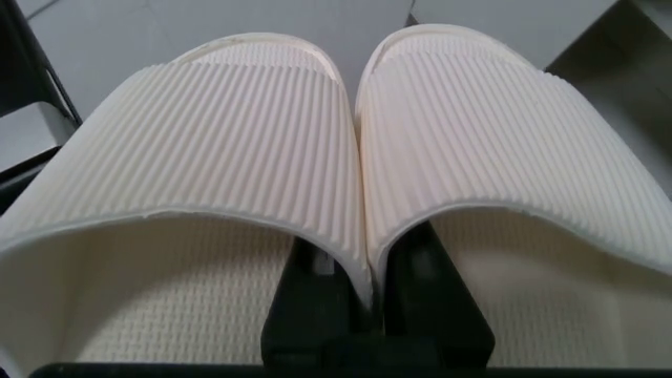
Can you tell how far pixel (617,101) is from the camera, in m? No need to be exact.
The depth is 0.59 m.
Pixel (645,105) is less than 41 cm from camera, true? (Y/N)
N
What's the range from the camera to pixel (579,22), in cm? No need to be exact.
Roughly 41 cm from the viewpoint.
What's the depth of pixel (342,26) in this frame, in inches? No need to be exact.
The camera is 32 in from pixel (342,26).
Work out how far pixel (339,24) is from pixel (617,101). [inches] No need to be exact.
~23 in
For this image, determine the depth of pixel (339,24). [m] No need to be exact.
I'd estimate 0.82 m.
